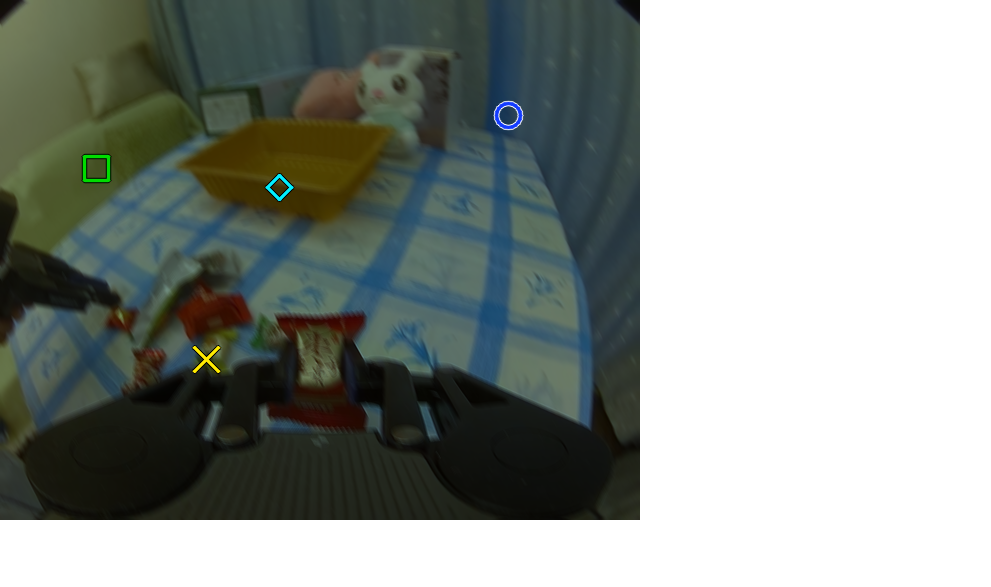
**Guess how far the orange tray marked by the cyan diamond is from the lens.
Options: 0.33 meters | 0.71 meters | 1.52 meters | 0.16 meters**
0.33 meters

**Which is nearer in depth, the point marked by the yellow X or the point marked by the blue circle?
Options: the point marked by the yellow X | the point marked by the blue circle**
the point marked by the yellow X

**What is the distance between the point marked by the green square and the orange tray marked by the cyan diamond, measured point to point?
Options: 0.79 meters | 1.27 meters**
1.27 meters

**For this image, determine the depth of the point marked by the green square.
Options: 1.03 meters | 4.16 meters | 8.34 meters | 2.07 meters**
1.03 meters

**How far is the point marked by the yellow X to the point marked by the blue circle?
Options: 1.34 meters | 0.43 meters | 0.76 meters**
0.76 meters

